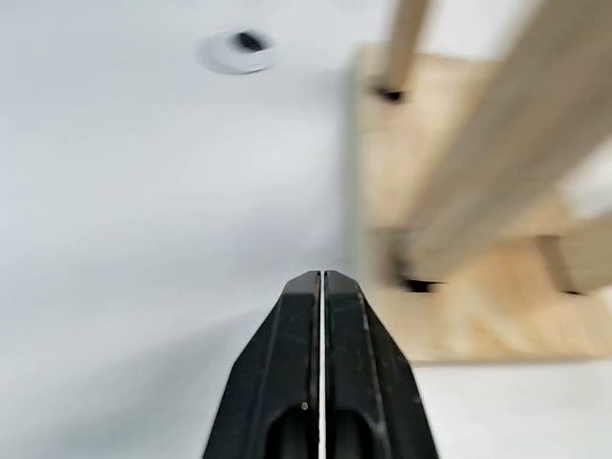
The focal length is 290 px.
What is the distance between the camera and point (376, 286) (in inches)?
5.32

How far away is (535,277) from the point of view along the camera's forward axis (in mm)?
150

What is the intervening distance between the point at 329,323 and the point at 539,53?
0.281 ft

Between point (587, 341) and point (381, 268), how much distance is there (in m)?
0.113

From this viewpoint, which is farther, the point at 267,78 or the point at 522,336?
the point at 267,78

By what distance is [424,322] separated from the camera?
133mm

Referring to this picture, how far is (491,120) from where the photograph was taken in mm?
83

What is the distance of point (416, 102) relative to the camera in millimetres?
189

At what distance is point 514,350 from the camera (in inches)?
5.73

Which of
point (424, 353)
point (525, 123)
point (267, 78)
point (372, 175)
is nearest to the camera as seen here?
point (525, 123)

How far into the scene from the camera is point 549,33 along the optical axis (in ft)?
0.228

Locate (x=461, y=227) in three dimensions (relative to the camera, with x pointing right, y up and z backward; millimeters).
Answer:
(49, 8, -98)

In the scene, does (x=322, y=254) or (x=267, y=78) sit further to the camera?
(x=267, y=78)

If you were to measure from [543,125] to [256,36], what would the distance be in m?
0.257

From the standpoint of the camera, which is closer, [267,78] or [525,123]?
[525,123]

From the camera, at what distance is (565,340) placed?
143 millimetres

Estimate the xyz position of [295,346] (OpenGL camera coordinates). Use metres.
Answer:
(-0.004, -0.020, -0.062)

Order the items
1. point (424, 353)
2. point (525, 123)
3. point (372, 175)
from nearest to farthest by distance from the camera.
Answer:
point (525, 123)
point (424, 353)
point (372, 175)

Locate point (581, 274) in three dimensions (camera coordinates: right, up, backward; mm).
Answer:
(134, -11, -146)

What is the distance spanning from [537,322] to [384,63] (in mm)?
166

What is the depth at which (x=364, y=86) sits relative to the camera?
0.621 ft

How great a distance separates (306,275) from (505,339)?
0.384ft

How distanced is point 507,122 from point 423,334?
0.088 meters
